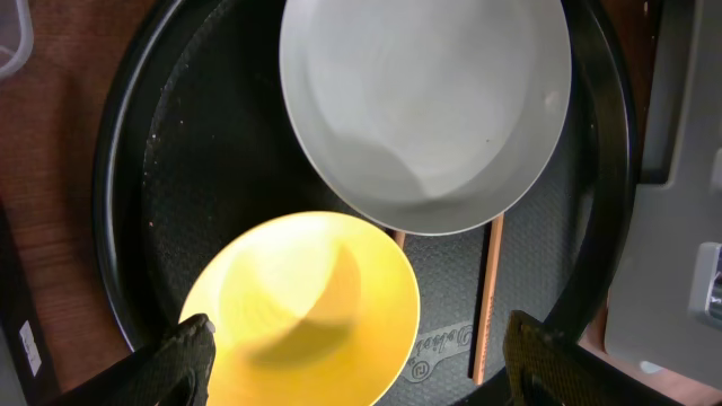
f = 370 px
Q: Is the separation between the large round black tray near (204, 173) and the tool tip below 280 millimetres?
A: Yes.
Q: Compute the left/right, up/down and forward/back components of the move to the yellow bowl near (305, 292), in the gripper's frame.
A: Left: 33 millimetres, down: 72 millimetres, forward: 103 millimetres.
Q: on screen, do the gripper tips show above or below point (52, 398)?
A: Above.
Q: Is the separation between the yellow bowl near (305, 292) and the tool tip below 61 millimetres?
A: No.
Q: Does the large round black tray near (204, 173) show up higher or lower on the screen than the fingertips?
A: Higher.
